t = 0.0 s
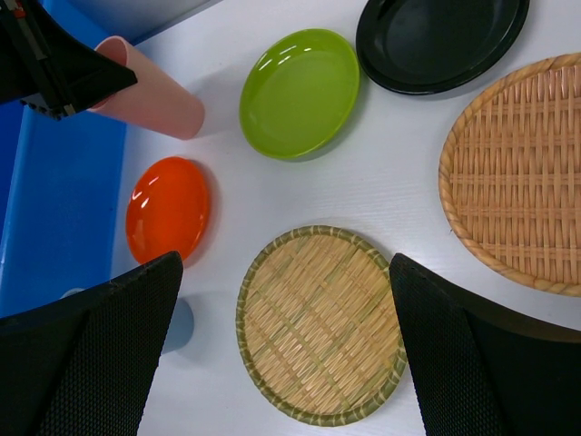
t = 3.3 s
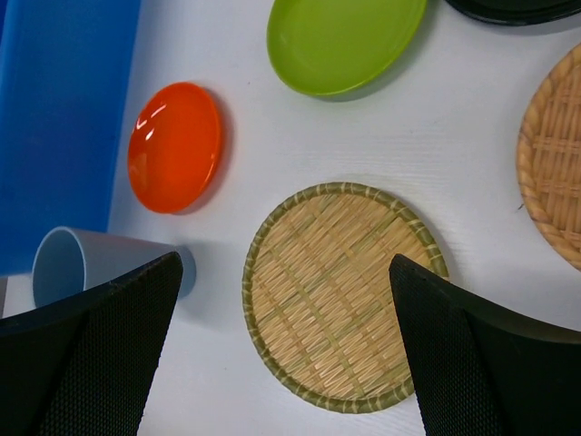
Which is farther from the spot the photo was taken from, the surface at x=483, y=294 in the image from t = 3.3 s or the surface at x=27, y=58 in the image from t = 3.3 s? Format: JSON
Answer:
{"result": "surface at x=27, y=58 in the image from t = 3.3 s"}
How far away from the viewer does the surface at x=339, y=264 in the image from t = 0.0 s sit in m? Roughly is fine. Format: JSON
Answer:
{"result_m": 0.33}
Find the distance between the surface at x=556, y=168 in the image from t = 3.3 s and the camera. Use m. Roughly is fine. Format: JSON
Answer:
{"result_m": 0.22}
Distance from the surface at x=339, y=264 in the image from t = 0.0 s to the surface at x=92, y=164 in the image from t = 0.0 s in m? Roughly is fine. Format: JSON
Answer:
{"result_m": 0.38}
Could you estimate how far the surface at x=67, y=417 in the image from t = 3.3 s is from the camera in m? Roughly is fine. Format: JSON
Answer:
{"result_m": 0.08}
